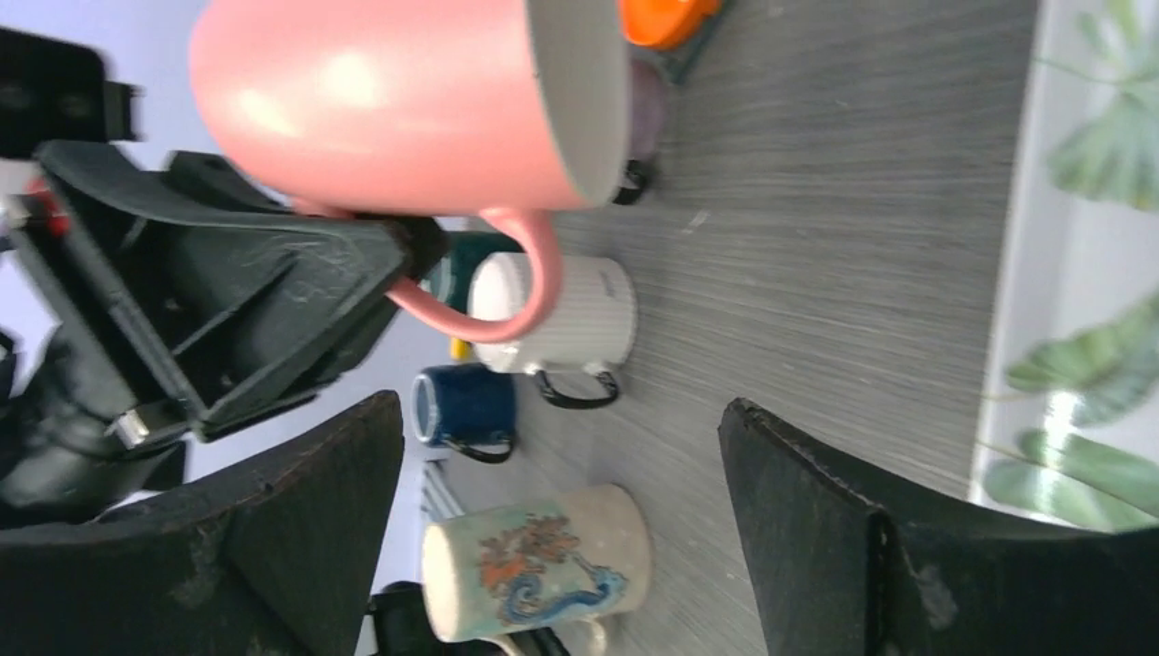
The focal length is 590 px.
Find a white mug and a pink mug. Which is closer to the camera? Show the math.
White mug: pixel (541, 563), depth ≈ 37.6 cm
Pink mug: pixel (436, 108), depth ≈ 12.4 cm
Depths: 12.4 < 37.6
Answer: pink mug
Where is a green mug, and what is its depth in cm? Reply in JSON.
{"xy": [476, 245], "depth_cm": 54.6}
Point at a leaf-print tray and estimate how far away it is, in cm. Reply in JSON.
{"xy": [1068, 427], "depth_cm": 20.0}
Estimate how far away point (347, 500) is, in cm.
11.0
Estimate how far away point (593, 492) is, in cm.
43.2
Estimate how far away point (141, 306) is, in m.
0.173
